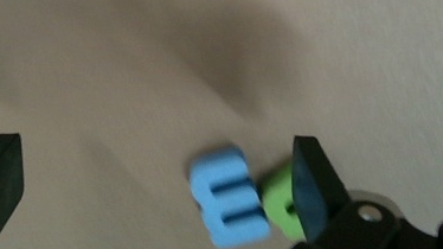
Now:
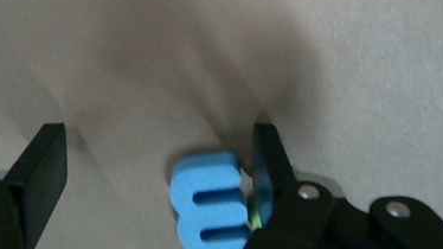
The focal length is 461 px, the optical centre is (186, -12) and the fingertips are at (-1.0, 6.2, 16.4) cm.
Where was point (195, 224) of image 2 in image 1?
[215, 211]
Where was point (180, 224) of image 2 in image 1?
[204, 214]
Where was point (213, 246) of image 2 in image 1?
[235, 229]
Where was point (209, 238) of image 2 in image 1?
[230, 223]
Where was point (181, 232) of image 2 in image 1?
[206, 221]
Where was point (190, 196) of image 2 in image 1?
[207, 186]
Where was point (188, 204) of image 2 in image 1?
[203, 191]
